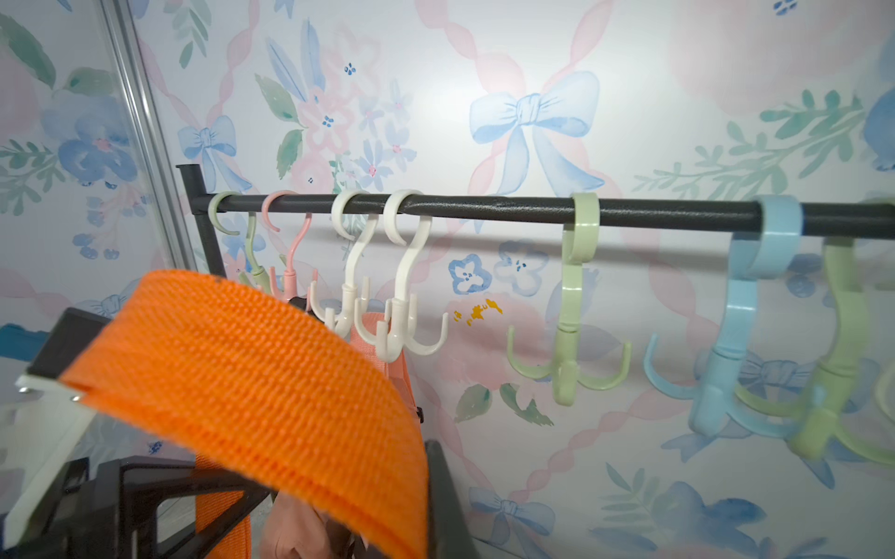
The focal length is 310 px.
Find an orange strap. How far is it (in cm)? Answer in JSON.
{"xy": [212, 365], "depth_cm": 5.8}
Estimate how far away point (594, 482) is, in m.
0.464
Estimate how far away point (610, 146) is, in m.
0.353
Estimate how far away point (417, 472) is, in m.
0.075
